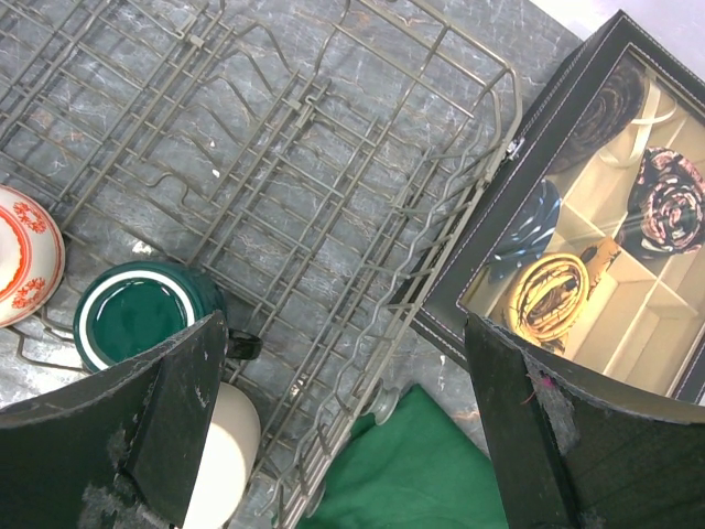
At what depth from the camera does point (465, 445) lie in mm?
371

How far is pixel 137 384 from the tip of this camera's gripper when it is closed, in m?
0.07

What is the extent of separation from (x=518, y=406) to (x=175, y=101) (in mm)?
382

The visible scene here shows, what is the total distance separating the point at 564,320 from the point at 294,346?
22.6 centimetres

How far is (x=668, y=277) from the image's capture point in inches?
14.59

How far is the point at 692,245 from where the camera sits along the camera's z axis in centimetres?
37.6

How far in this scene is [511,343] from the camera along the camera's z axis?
0.11 m

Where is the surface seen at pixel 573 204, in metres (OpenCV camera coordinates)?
(0.189, -0.052, 0.363)

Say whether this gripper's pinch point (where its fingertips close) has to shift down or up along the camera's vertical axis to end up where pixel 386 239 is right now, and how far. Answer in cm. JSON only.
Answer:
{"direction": "up", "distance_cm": 4.5}

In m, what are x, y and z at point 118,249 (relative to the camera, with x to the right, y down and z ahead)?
(-0.197, -0.014, 0.363)

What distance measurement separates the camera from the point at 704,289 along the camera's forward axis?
37.2 centimetres

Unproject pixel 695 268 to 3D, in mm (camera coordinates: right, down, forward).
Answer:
(302, 2, 373)

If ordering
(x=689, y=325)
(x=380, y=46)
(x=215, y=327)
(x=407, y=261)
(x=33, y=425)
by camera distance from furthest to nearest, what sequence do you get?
(x=380, y=46), (x=689, y=325), (x=407, y=261), (x=215, y=327), (x=33, y=425)

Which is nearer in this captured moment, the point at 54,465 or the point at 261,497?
the point at 54,465

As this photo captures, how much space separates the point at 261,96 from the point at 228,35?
0.06 m

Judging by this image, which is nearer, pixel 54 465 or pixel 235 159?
pixel 54 465

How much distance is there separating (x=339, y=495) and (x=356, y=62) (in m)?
0.39

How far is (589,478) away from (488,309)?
0.27 m

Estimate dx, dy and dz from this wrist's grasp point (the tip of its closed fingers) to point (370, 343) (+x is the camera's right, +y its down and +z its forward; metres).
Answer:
(0.020, 0.049, 0.240)

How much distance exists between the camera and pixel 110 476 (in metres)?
0.08

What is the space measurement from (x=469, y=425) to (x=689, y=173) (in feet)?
0.99

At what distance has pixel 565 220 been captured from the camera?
1.177 feet

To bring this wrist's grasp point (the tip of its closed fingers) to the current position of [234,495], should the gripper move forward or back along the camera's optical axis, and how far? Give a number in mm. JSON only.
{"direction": "forward", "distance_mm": 76}

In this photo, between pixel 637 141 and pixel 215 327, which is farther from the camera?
pixel 637 141

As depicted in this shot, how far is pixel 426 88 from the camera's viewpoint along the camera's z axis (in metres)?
0.43

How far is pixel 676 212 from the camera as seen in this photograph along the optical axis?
37.9cm

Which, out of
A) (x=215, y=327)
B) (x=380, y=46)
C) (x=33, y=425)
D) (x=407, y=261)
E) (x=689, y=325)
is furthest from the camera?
(x=380, y=46)
